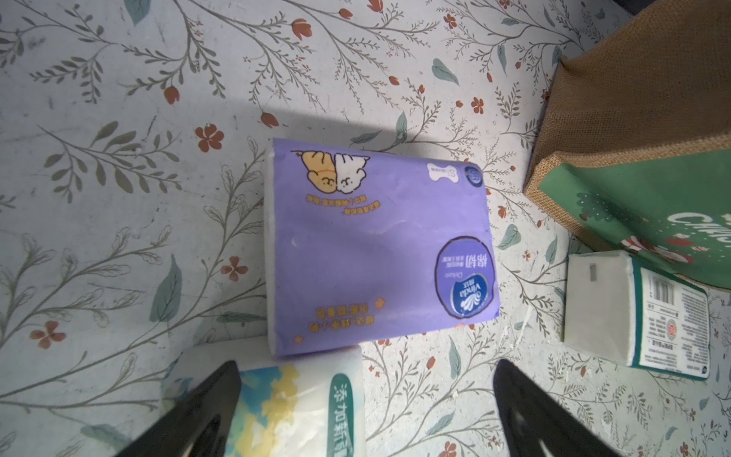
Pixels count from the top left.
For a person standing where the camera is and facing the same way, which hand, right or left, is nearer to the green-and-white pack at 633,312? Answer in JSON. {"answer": "right"}
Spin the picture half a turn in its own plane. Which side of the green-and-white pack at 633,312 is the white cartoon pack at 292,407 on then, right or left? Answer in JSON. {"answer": "right"}
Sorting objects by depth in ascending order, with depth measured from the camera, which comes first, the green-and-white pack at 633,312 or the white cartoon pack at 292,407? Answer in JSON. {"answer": "the white cartoon pack"}
